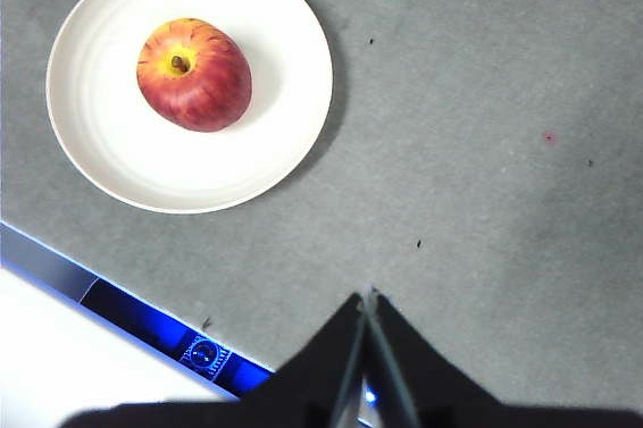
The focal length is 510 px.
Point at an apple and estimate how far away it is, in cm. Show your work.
Position in the image: (195, 74)
Edges: (167, 118), (224, 33)
Size in the image = sqrt((224 - 167)^2 + (118 - 33)^2) = 102 px
Physical size ≈ 6.6 cm
Distance from the camera = focal length * physical size / size in the image = 510 * 6.6 / 102 = 33.0 cm
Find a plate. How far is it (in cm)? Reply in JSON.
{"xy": [272, 127], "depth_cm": 38.5}
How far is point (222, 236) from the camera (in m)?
0.374
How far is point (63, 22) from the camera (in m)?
0.394
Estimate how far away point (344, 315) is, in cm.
11.3
